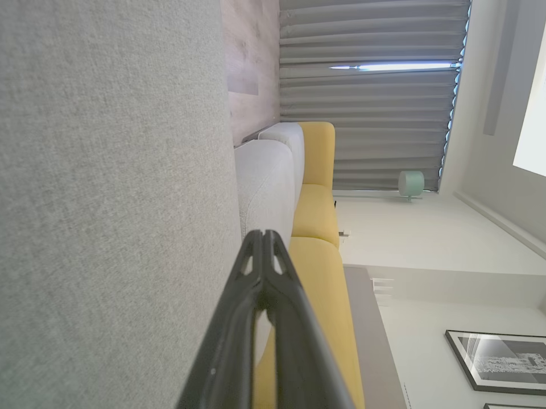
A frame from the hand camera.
1. What's the camera's distance to the grey pleated curtain at [368, 114]? In metres, please. Reply in plain English.
Looks like 3.47 metres.
2. camera to the point at [182, 180] distance pls
In metres, please. Reply in plain English.
Looks like 0.22 metres.
3. Tell me how far into the scene the point at [185, 117] sits, measured from the camera. In metres, please. Reply in plain English.
It's roughly 0.22 metres from the lens.
4. Please determine whether the point at [428, 72] is closer to the camera than the point at [431, 254]. Yes or no?
no
